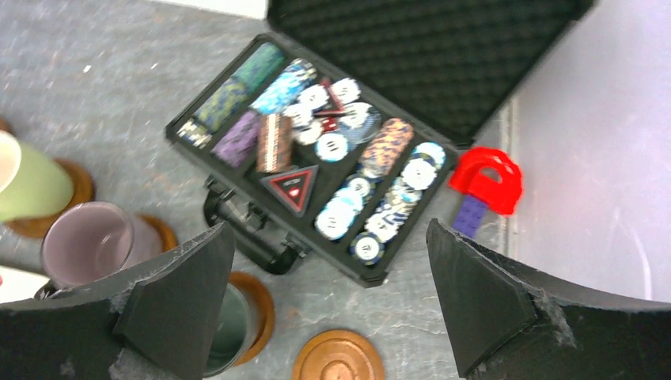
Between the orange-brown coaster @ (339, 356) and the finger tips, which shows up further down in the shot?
The orange-brown coaster @ (339, 356) is further down in the shot.
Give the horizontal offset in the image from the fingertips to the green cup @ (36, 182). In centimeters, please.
About 32.9cm to the left, I think.
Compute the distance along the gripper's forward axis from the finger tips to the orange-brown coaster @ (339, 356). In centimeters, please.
2.2cm more.
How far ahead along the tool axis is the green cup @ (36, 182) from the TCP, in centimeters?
16.3cm along the approach axis.
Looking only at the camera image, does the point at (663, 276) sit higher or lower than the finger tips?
The point at (663, 276) is lower in the camera image.
